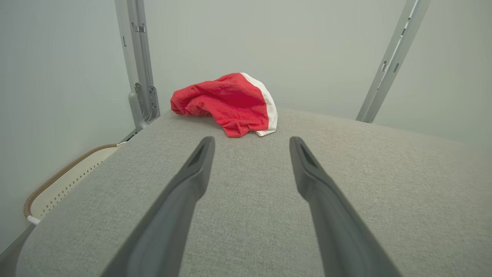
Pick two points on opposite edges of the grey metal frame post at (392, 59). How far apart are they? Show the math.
Actual span ≈ 8.0 cm
Opposite edges: (383, 56), (402, 64)
Span in pixels = √((402 - 383)² + (64 - 56)²) = 21 px
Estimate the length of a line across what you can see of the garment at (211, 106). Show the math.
Actual span ≈ 22.5 cm
Opposite edges: (171, 108), (274, 103)
Span in pixels = √((274 - 171)² + (108 - 103)²) = 103 px
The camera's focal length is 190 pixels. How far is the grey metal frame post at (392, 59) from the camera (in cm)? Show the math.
Distance from the camera = focal length · actual span / span in pixels = 190 · 8.0 / 21 = 72.4 cm
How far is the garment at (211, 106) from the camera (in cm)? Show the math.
Distance from the camera = focal length · actual span / span in pixels = 190 · 22.5 / 103 = 41.5 cm
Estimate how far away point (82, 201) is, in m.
0.235
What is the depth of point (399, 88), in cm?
74.0
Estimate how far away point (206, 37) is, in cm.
76.0
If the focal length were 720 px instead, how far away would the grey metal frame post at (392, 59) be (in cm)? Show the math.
Distance from the camera = focal length · actual span / span in pixels = 720 · 8.0 / 21 = 274.3 cm
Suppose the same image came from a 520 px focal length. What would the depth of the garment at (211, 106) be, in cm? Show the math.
Distance from the camera = focal length · actual span / span in pixels = 520 · 22.5 / 103 = 113.6 cm
